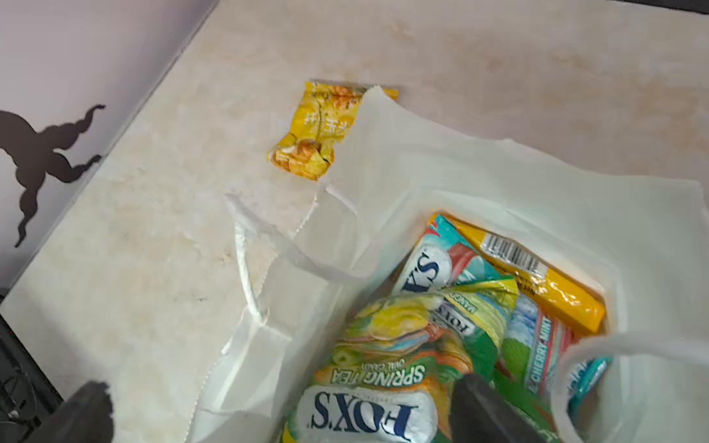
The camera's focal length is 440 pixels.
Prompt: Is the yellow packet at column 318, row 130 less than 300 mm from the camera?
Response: no

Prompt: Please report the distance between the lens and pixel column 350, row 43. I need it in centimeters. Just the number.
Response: 60.2

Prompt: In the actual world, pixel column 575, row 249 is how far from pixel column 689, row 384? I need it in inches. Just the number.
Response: 5.0

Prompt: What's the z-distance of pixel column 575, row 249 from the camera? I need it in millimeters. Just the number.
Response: 330

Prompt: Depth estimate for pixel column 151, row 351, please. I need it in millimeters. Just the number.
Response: 508

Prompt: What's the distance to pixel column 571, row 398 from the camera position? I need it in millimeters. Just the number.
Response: 337

